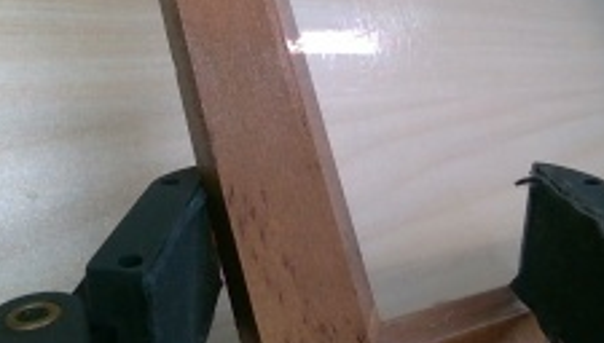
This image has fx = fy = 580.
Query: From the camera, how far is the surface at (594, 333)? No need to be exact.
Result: 8 cm
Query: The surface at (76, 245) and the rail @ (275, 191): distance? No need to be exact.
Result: 6 cm
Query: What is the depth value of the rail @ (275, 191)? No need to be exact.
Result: 8 cm
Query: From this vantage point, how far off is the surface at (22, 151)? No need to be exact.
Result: 13 cm
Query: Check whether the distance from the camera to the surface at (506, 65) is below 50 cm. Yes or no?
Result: Yes
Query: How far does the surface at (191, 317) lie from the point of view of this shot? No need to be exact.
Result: 8 cm
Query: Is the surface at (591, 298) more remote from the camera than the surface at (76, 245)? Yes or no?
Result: No
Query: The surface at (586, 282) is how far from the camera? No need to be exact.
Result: 8 cm
